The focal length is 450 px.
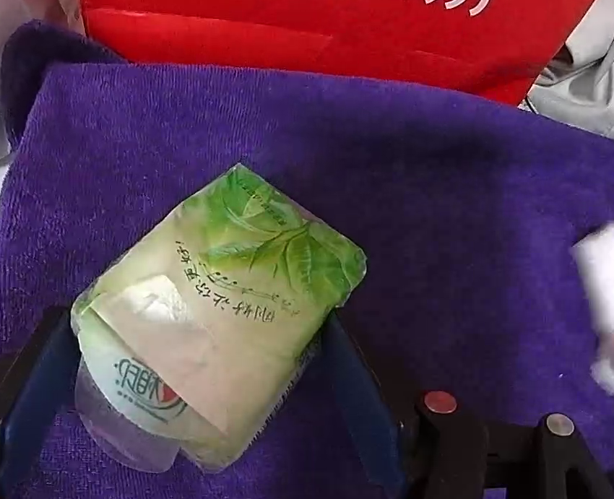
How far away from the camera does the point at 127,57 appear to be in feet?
0.520

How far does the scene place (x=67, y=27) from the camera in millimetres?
142

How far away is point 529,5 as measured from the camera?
0.152 meters

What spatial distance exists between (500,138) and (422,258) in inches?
2.98

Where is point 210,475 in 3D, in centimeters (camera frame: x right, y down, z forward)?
(-2.8, 7.6, 13.3)

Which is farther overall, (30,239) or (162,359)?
(30,239)

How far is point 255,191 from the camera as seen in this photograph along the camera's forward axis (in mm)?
132

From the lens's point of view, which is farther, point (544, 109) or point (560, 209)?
point (544, 109)

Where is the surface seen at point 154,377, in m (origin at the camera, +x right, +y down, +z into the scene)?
(-0.033, 0.030, 0.094)

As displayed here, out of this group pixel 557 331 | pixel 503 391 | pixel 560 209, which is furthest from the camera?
pixel 560 209

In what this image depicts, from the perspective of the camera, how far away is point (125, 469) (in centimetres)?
11.8

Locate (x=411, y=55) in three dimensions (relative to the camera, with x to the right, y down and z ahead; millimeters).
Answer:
(48, -80, 174)

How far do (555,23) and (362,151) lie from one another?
0.113 m

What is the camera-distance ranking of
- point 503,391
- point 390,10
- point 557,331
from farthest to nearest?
point 557,331, point 503,391, point 390,10

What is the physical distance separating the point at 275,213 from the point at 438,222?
9.7 centimetres

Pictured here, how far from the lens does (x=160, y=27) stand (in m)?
0.150

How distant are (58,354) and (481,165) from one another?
0.199 meters

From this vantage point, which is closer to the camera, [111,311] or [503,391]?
[111,311]

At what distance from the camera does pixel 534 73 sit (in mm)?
196

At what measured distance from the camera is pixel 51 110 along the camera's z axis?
13.3 cm

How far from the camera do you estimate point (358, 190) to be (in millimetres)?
187

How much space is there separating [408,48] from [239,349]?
0.139 m

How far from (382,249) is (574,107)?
17.6 cm
